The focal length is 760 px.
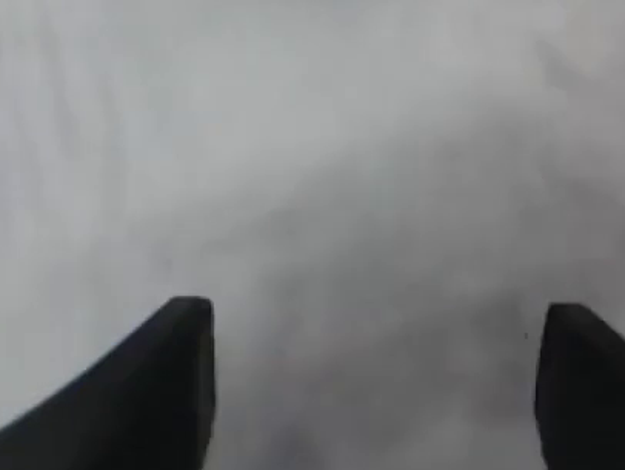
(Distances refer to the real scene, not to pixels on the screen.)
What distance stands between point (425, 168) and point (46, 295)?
0.08 m

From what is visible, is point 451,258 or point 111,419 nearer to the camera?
point 111,419

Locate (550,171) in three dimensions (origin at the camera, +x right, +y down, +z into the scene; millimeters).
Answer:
(53, -14, 165)

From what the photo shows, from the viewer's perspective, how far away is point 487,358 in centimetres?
15.9

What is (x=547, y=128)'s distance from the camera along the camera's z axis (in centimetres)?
16.7

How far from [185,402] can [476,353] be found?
7.2 cm

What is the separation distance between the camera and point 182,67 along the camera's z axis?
0.17m

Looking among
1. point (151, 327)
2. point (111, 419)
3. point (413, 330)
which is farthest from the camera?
point (413, 330)

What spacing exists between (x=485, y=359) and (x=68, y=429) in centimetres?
9.7

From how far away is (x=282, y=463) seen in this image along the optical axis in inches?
6.14

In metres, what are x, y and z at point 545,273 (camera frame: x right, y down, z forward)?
(0.050, 0.008, 0.162)

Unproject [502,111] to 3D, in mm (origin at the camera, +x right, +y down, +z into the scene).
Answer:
(43, -28, 168)

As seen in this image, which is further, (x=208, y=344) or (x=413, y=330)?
(x=413, y=330)

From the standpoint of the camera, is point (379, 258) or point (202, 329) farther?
point (379, 258)

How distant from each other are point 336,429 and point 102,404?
77mm

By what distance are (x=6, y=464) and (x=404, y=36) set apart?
12.6 cm

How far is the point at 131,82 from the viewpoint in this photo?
0.558 ft

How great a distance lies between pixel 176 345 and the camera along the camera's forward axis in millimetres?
102

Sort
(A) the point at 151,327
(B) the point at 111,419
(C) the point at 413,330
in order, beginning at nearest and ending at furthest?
(B) the point at 111,419 < (A) the point at 151,327 < (C) the point at 413,330

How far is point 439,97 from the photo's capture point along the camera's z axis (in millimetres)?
169

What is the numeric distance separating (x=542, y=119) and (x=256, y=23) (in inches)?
2.72

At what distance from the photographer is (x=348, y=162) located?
0.545 feet

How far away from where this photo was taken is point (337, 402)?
15.8cm
